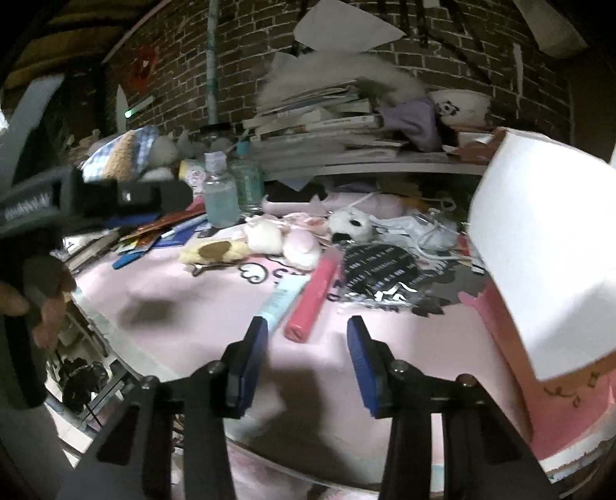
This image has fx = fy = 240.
Between the spot at 496,277 and the spot at 452,373, the one lying at greater depth is the spot at 452,373.
In terms of distance to the camera, between the spot at 230,214 and the spot at 464,307 the larger belongs to the spot at 230,214.
The spot at 436,410 lies at roughly 6.1 centimeters from the camera.
The estimated depth of the spot at 127,145 from the camera is 24.0 centimeters.
From where the picture was taken, the spot at 494,332 is about 12.6 centimeters away.
